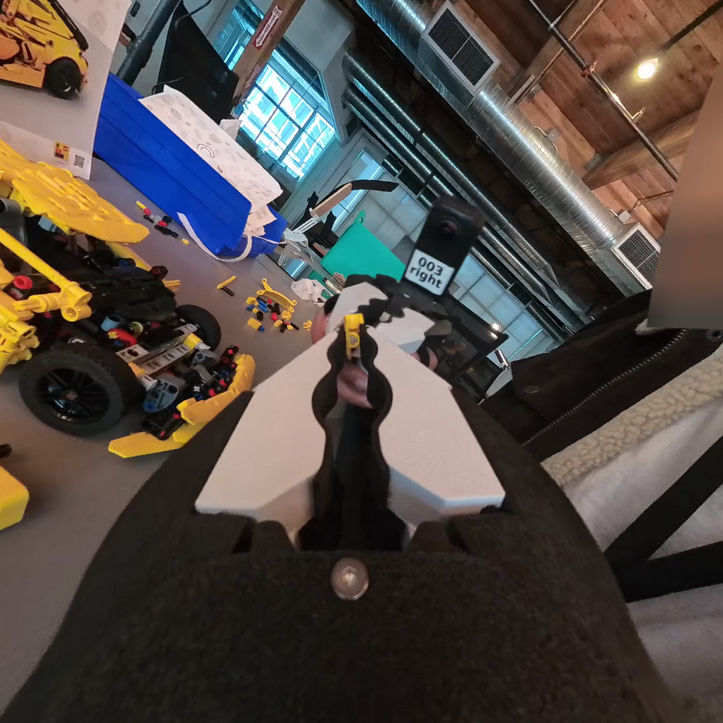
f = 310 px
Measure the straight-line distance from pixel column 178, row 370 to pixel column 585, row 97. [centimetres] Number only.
453.3
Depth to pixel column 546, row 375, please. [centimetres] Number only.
34.2
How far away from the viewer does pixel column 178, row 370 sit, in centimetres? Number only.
21.0
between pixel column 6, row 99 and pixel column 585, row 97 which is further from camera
pixel column 585, row 97
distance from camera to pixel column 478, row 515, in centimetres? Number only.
6.3
